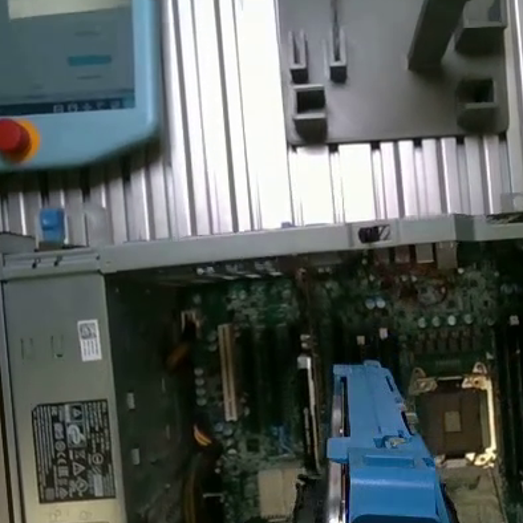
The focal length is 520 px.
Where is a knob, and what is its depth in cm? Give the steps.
Location: (8, 136)
Edges: (9, 120), (9, 154)
Apparent size = 154 − 120 = 34 px
True size ≈ 2.9 cm
Depth = focal length × true size / apparent size = 520 × 2.9 / 34 = 44.4 cm
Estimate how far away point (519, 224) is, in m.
0.336
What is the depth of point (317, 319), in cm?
47.3
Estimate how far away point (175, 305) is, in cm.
46.5
